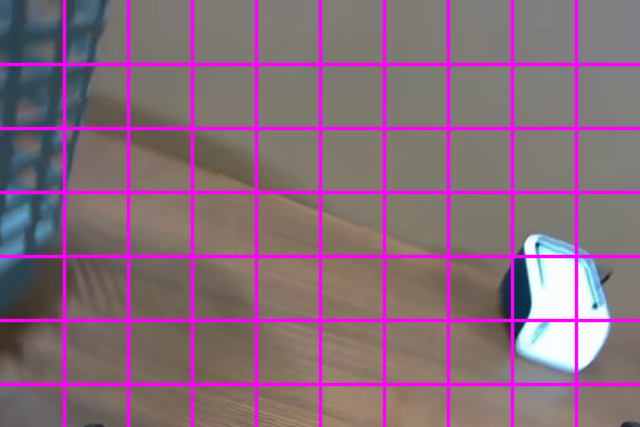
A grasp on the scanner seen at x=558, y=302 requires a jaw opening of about 12 centimeters.
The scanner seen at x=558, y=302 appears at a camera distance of 49 centimeters.
